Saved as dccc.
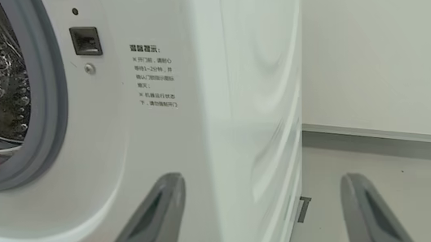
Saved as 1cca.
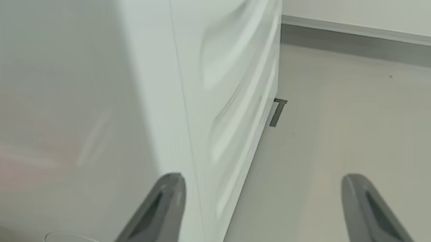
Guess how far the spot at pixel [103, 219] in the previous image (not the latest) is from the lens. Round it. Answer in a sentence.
From where the picture was taken, the spot at pixel [103, 219] in the previous image (not the latest) is about 15 inches away.
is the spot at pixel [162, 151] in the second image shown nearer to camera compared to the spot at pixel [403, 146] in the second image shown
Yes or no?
Yes.
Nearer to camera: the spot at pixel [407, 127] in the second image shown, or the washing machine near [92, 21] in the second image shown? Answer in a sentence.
In the depth comparison of the spot at pixel [407, 127] in the second image shown and the washing machine near [92, 21] in the second image shown, the closer one is the washing machine near [92, 21] in the second image shown.
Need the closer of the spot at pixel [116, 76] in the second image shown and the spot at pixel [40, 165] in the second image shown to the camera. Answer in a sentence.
When the spot at pixel [116, 76] in the second image shown and the spot at pixel [40, 165] in the second image shown are compared by distance to the camera, the closer is the spot at pixel [116, 76] in the second image shown.
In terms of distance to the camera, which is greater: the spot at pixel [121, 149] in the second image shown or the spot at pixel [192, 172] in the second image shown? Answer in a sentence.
Of the spot at pixel [121, 149] in the second image shown and the spot at pixel [192, 172] in the second image shown, the more distant from the viewpoint is the spot at pixel [192, 172] in the second image shown.
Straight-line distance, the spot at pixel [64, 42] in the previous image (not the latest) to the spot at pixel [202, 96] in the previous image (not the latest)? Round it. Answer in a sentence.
The spot at pixel [64, 42] in the previous image (not the latest) and the spot at pixel [202, 96] in the previous image (not the latest) are 5 inches apart.
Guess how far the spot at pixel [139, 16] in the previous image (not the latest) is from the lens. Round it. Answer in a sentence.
The range from the camera to the spot at pixel [139, 16] in the previous image (not the latest) is 11 inches.
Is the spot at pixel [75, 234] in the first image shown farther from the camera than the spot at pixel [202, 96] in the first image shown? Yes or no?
Yes.
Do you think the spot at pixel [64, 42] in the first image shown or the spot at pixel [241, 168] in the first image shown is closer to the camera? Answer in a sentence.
Between the spot at pixel [64, 42] in the first image shown and the spot at pixel [241, 168] in the first image shown, the one that comes first in depth is the spot at pixel [64, 42] in the first image shown.
